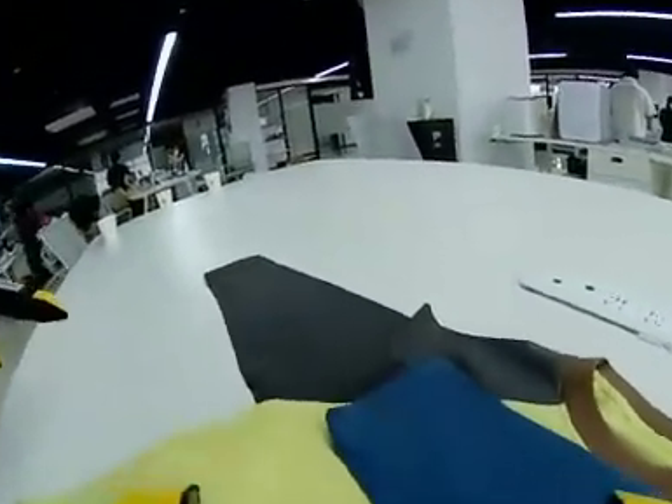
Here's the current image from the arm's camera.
<question>In terms of depth, which comes first from the camera: the brown collar @ 657,445 or the white column @ 454,44?</question>
<answer>The brown collar</answer>
<question>In terms of depth, which comes first from the camera: the surface at 185,356 or the white power strip @ 671,335?</question>
<answer>The white power strip @ 671,335</answer>
<question>In terms of depth, which comes first from the camera: the surface at 452,110 or the surface at 580,377?</question>
<answer>The surface at 580,377</answer>
<question>In terms of depth, which comes first from the camera: the surface at 290,354 or the surface at 555,194?</question>
<answer>The surface at 290,354</answer>
<question>In terms of depth, which comes first from the camera: the surface at 227,88 or the surface at 636,450?</question>
<answer>The surface at 636,450</answer>
